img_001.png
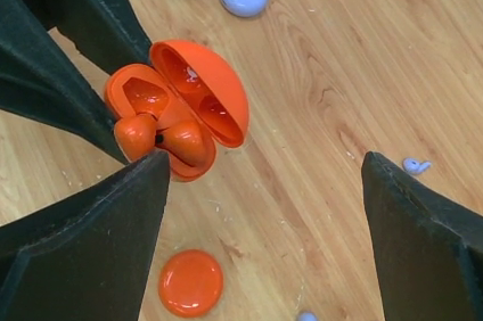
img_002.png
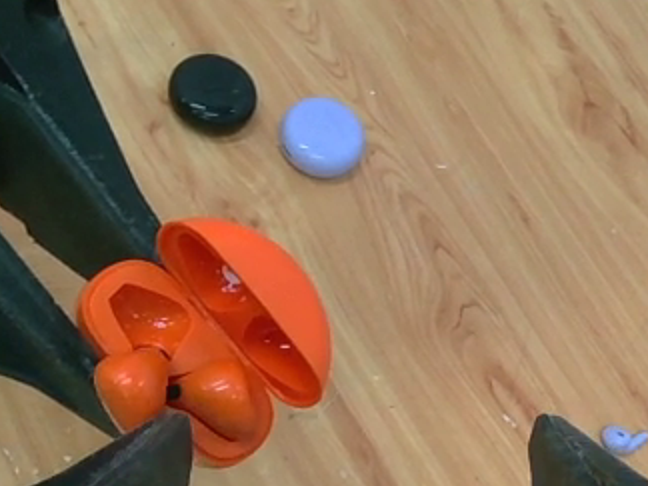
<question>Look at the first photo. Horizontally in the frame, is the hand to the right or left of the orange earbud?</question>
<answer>right</answer>
